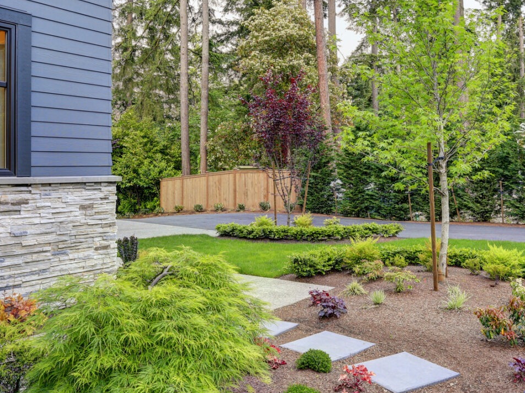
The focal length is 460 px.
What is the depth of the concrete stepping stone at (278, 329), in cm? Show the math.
Edge pixels: (265, 328), (298, 324)
Actual span ~ 30.4 cm
Span in the image = sqrt((298 - 265)**2 + (328 - 324)**2) = 33 px
Depth = focal length * actual span / span in the image = 460 * 30.4 / 33 = 423.8 cm
